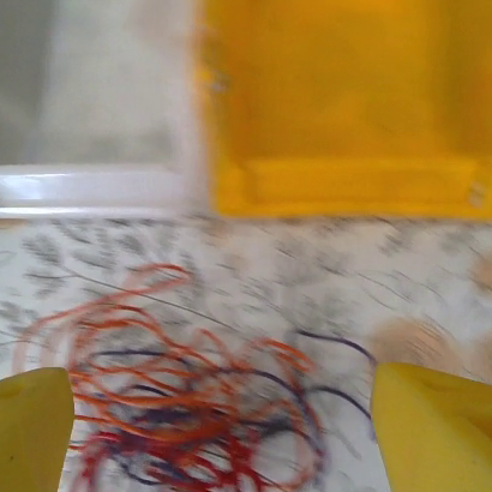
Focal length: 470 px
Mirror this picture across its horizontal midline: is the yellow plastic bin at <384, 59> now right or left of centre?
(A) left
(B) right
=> B
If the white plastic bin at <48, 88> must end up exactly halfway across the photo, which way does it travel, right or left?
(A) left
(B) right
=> B
